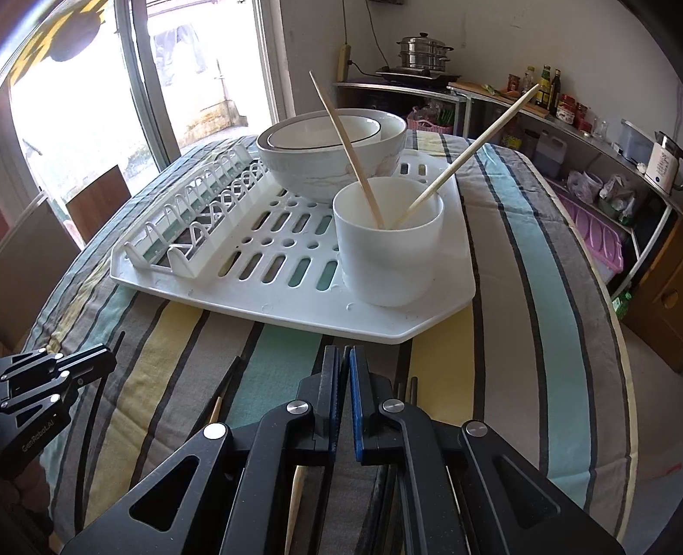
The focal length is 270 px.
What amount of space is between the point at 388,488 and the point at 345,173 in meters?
0.227

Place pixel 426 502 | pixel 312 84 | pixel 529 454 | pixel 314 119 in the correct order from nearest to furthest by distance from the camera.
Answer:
pixel 426 502 < pixel 529 454 < pixel 314 119 < pixel 312 84

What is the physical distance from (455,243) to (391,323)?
0.310 ft

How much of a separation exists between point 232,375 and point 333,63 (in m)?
1.545

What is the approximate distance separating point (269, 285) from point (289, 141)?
0.168 meters

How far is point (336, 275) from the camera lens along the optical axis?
0.200 meters

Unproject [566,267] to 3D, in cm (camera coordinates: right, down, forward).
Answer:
(22.9, -1.3, 20.0)

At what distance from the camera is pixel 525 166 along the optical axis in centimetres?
35.2

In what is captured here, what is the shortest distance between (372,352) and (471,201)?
21.8 cm

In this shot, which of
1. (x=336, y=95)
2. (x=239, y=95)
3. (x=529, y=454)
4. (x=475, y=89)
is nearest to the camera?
(x=529, y=454)

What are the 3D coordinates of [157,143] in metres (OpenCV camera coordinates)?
(-0.801, -0.597, 0.852)

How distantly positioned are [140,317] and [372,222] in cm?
22.3

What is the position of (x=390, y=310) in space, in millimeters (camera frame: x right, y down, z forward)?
(31, 21, 170)

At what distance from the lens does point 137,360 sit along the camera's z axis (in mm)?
166

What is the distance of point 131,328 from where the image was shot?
0.188 metres

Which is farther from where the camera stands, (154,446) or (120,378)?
(120,378)

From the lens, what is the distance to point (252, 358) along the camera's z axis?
0.549 feet

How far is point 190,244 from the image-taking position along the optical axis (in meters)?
0.253

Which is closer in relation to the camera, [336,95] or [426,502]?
[426,502]

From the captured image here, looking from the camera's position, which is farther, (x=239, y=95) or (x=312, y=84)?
(x=239, y=95)

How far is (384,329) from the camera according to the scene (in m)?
0.158

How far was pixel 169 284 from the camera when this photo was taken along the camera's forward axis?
20.8 cm

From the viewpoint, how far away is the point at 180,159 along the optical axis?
494 millimetres
